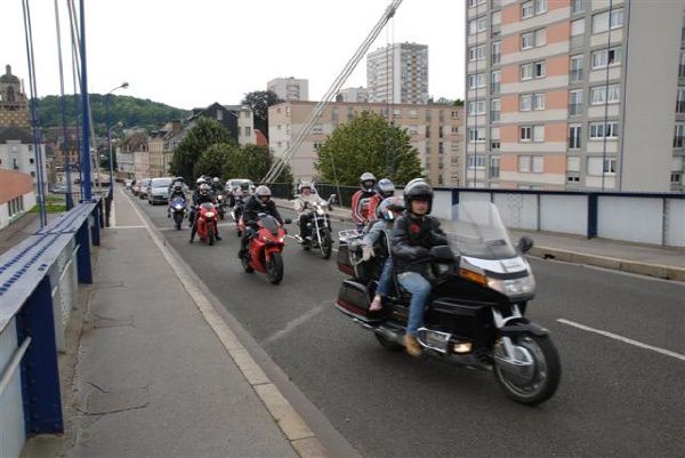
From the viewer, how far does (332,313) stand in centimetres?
824

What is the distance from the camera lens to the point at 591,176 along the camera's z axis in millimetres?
52219

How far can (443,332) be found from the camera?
519cm

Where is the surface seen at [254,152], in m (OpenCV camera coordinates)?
(-9.07, -7.84, 64.38)

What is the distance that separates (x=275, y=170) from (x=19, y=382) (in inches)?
1528

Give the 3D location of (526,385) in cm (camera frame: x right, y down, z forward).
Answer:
(141, 120, 481)

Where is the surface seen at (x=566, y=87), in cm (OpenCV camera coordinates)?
(1934, -1221, 5412)

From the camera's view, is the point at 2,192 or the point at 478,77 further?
the point at 478,77

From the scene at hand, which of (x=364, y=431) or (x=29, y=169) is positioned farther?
(x=29, y=169)

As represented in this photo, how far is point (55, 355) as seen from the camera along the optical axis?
13.6 feet

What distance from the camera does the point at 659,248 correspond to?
498 inches

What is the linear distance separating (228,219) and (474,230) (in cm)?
1980

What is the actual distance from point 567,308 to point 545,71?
5286 cm

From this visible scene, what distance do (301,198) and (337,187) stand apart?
16168 mm

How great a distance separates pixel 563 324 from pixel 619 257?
515 cm

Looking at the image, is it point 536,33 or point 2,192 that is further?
point 536,33

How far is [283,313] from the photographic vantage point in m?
8.37

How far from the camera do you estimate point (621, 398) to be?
499 cm

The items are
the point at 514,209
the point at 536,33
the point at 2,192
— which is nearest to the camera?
the point at 2,192

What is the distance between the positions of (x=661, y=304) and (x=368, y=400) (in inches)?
202

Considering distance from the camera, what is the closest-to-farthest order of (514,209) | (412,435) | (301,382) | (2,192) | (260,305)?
(412,435) → (301,382) → (260,305) → (2,192) → (514,209)

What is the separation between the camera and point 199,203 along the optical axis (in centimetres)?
1730

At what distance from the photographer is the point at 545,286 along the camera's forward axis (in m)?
9.79
